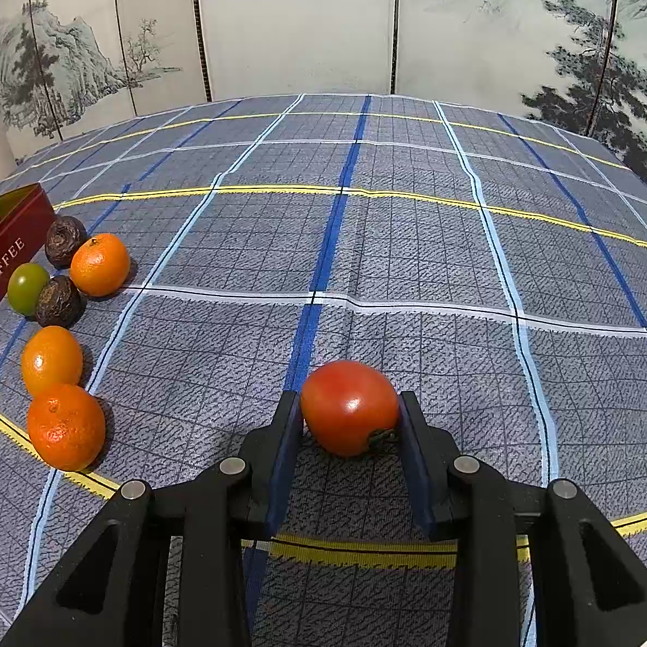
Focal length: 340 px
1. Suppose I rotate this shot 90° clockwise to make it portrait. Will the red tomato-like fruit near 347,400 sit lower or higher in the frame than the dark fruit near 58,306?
lower
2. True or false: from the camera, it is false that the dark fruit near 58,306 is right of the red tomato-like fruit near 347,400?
true
